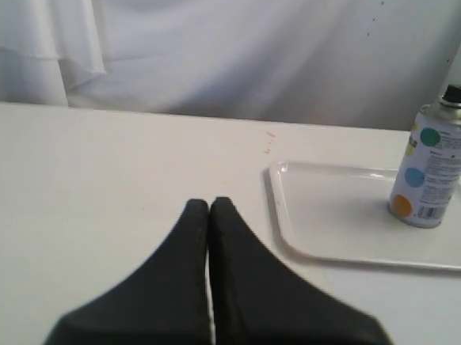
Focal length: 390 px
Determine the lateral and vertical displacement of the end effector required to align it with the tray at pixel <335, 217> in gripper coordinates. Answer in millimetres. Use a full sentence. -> It's 156 millimeters to the right and 187 millimeters down in the gripper's frame.
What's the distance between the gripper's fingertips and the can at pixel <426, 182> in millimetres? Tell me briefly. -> 413 millimeters, roughly.
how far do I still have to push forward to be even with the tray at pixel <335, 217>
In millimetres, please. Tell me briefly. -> Around 312 millimeters to go.
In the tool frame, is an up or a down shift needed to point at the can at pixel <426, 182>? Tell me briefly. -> The gripper should go down.
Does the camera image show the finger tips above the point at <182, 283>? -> Yes.
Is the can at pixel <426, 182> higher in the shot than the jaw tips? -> Yes.
